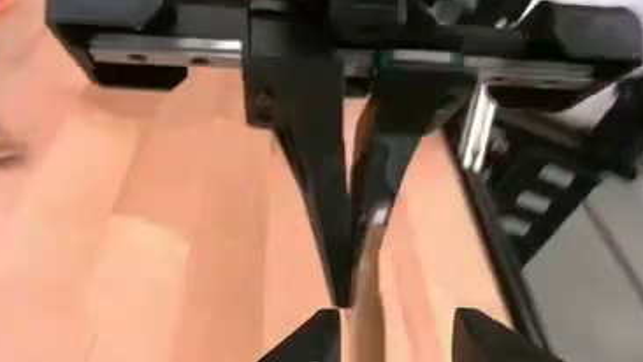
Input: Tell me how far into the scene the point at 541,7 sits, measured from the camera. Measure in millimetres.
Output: 184 mm
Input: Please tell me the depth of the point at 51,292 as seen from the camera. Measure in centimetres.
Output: 27.9 cm
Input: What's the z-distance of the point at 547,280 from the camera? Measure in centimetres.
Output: 204.2 cm
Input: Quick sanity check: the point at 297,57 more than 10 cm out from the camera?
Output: yes
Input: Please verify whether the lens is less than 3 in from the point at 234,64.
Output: no
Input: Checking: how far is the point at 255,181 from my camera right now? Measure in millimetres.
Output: 418 mm
